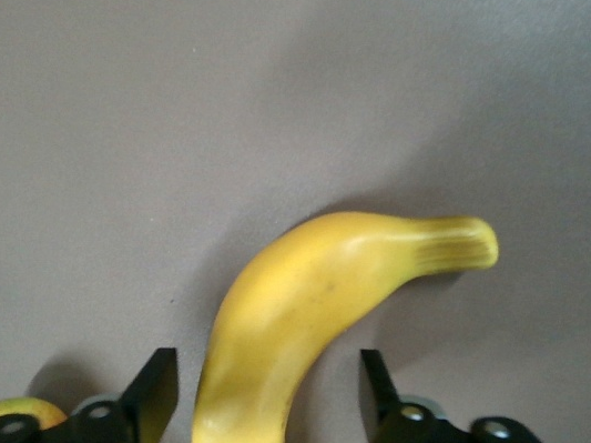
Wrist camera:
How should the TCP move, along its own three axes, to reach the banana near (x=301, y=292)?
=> 1.3 cm right; 4.2 cm up; 2.9 cm back
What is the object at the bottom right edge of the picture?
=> It is a black gripper finger fitted with metal screws.
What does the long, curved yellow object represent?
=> It represents a banana.
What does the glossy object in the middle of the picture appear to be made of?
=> It appears to be made of smooth, molded plastic.
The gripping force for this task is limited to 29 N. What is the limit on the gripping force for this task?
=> The gripping force is limited to 29 N.
